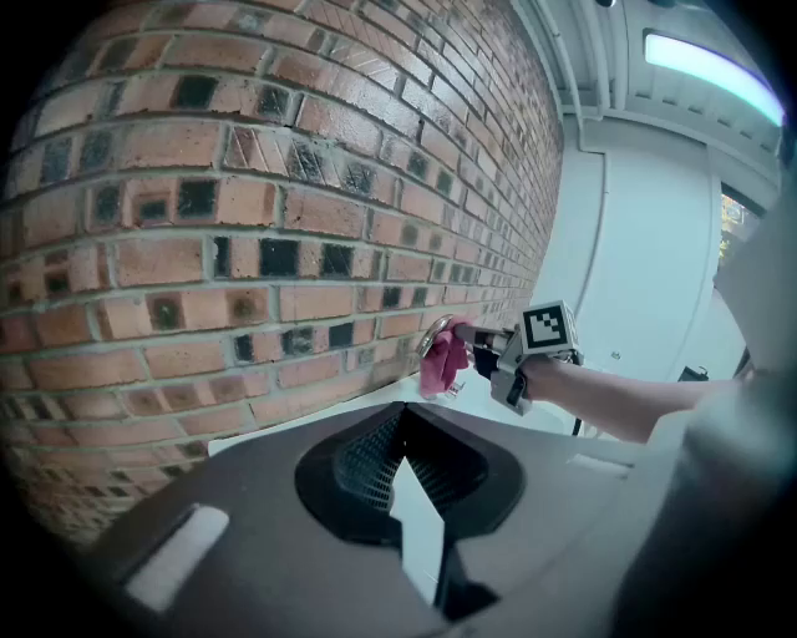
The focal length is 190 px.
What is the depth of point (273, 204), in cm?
16.7
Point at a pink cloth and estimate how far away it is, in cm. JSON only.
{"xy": [446, 358], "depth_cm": 32.9}
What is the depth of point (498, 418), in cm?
48.7
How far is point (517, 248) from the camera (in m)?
0.716
